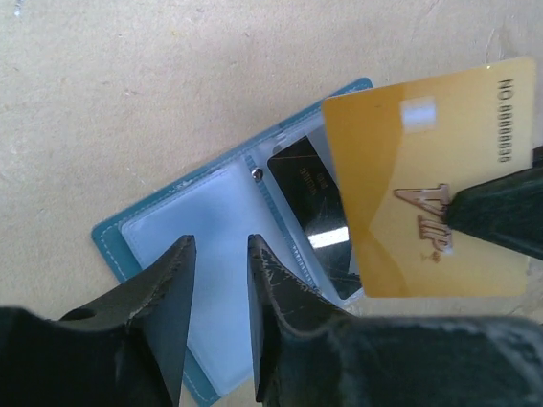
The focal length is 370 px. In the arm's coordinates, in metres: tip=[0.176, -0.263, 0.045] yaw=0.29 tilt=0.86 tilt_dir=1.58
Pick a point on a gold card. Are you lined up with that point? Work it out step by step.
Gold card: pixel (414, 143)
Spot straight below the gripper: (206, 234)
Error right in the picture ~ 0.045 m
Error up in the picture ~ 0.037 m
Picture right, in the arm's axes = (cos(yaw), sin(yaw)) = (cos(0.29), sin(0.29)) = (0.958, 0.286)
Picture up, in the arm's axes = (-sin(yaw), cos(yaw)) = (-0.286, 0.958)
Move = error right * picture right + error up * picture up = 0.045 * (0.958, 0.286) + 0.037 * (-0.286, 0.958) = (0.033, 0.048) m
Goal = tip + move = (0.176, -0.263) + (0.033, 0.048) = (0.209, -0.215) m
Distance to move = sqrt(0.033**2 + 0.048**2) = 0.058 m
Lined up (within 0.02 m)? 0.058 >= 0.02, so no
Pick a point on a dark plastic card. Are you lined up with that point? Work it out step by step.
Dark plastic card: pixel (305, 182)
Spot straight below the gripper: (206, 234)
Error right in the picture ~ 0.049 m
Error up in the picture ~ 0.023 m
Picture right, in the arm's axes = (cos(yaw), sin(yaw)) = (cos(0.29), sin(0.29)) = (0.958, 0.286)
Picture up, in the arm's axes = (-sin(yaw), cos(yaw)) = (-0.286, 0.958)
Move = error right * picture right + error up * picture up = 0.049 * (0.958, 0.286) + 0.023 * (-0.286, 0.958) = (0.040, 0.036) m
Goal = tip + move = (0.176, -0.263) + (0.040, 0.036) = (0.216, -0.227) m
Distance to move = sqrt(0.040**2 + 0.036**2) = 0.054 m
Lined up (within 0.02 m)? 0.054 >= 0.02, so no
